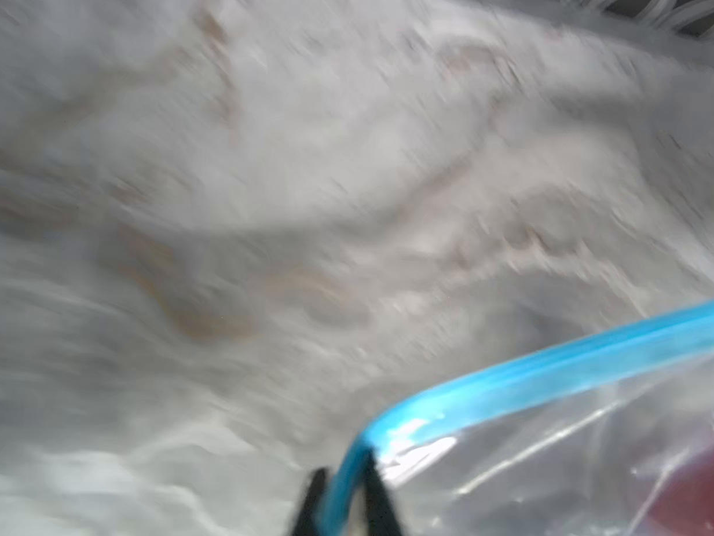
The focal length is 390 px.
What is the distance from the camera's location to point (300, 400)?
146 millimetres

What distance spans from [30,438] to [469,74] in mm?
229

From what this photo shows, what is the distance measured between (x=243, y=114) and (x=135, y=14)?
0.051 m

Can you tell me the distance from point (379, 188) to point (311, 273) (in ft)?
0.158

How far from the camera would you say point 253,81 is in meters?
0.159

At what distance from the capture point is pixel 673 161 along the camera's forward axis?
256mm

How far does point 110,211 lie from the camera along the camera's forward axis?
13.3 cm

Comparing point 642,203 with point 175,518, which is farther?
point 642,203

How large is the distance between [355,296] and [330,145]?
61mm

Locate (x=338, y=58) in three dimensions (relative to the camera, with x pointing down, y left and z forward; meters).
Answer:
(-0.088, 0.009, 0.175)

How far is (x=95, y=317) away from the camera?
0.414ft

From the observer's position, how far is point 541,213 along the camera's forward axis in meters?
0.206

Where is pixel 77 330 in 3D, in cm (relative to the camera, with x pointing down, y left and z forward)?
(1.9, 9.1, 12.4)

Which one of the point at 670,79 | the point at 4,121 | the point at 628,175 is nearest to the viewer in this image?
the point at 4,121

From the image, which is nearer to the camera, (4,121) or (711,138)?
(4,121)

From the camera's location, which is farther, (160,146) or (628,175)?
(628,175)

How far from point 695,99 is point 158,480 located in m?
0.379

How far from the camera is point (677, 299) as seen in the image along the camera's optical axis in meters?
0.236

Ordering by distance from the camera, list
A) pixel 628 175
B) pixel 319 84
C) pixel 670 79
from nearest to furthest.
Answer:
pixel 319 84 < pixel 628 175 < pixel 670 79

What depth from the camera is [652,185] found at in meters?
0.244

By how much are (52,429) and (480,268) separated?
0.173 metres

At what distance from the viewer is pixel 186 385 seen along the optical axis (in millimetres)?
133

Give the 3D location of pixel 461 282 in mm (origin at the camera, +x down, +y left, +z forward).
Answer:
(6, -48, 181)
